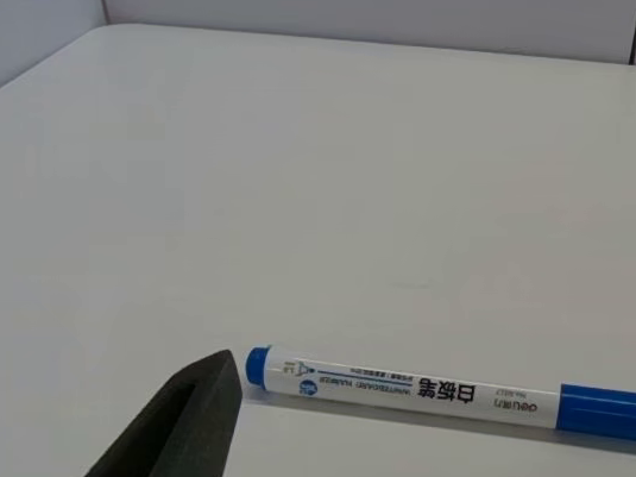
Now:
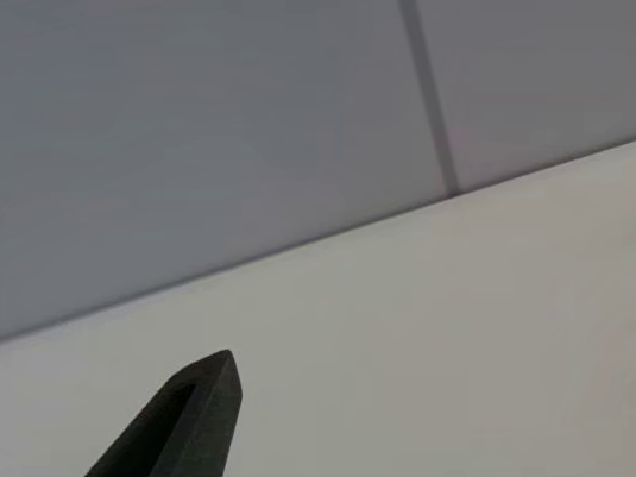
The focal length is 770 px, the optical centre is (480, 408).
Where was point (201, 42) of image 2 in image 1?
out of view
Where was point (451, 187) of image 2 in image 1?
[630, 56]
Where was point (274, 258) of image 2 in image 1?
[438, 54]
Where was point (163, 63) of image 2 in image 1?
out of view
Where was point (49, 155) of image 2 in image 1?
out of view
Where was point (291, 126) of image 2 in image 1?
out of view
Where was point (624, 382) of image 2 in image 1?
out of view
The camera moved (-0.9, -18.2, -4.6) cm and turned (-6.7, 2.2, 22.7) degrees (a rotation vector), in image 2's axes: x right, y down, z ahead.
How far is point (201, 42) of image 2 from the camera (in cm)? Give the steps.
Match in image 1: out of view, so can't triangulate
Depth ≈ 47.7 cm
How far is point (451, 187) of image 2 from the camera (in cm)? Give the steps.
Match in image 1: (630, 56)
Lens distortion: small
With the camera's turn undone = (630, 56) rotated by (6.7, -2.2, -22.7) degrees = (435, -84)
Parallax in y = -84 - 187 = -271 px
Pixels from centre = -84 - 408 = -492 px
Depth = (focal length * move down - pixels from centre * move ahead) / parallax = (770 * (-18.2) - (-492) * (-4.6)) / (-271) = (-14014 - 2263.2) / (-271) = -16277.2 / (-271) = 60.1 cm
